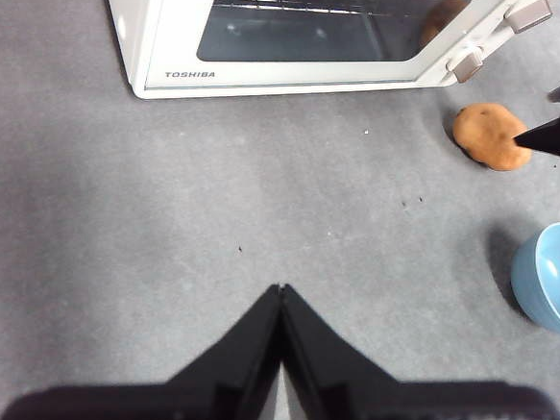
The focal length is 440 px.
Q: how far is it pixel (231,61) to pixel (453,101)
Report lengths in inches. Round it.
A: 13 in.
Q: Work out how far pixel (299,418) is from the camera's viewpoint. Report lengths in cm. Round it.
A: 10 cm.
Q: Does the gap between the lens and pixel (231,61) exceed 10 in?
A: Yep.
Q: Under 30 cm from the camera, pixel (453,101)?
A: Nope.
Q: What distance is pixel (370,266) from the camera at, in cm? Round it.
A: 42 cm.
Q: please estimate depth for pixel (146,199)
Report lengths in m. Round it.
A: 0.36 m.
